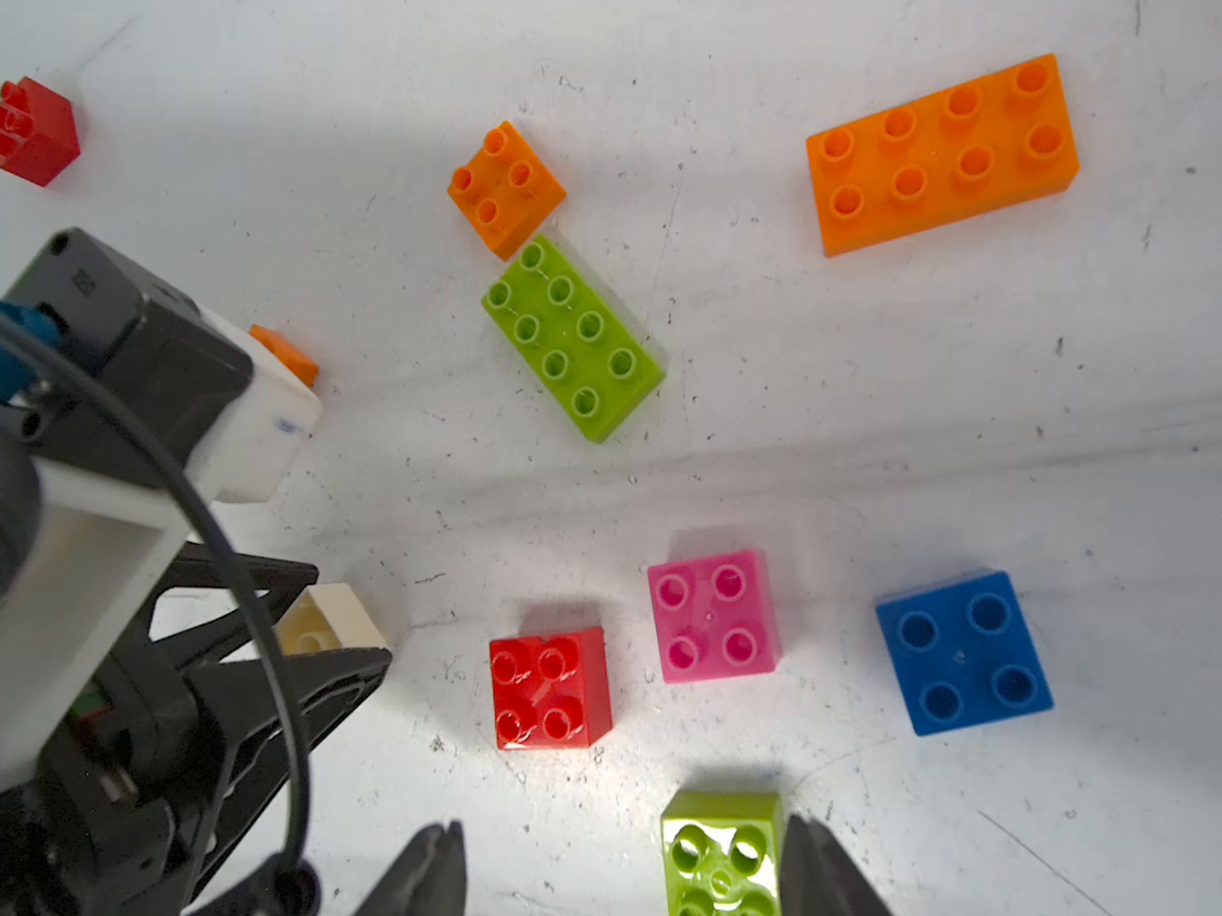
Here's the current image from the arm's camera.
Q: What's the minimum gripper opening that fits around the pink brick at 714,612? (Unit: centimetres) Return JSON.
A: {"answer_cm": 3.3}
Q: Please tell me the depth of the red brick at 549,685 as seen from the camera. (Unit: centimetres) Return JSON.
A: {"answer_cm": 19.5}
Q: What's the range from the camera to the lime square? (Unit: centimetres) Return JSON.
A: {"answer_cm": 17.2}
